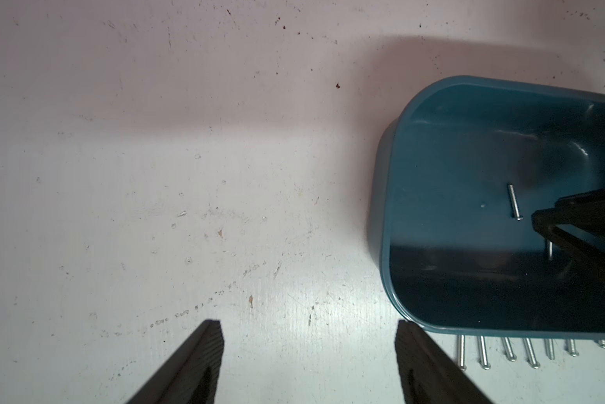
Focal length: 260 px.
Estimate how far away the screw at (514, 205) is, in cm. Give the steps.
Physical size ~ 3.4 cm
Endpoints: (508, 184), (519, 220)
Size in pixels = sqrt((519 - 508)**2 + (220 - 184)**2) = 38 px
Depth = focal length * physical size / size in pixels = 260 * 3.4 / 38 = 23.3 cm
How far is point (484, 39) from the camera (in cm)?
23.8
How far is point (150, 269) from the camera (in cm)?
22.3
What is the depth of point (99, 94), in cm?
21.1
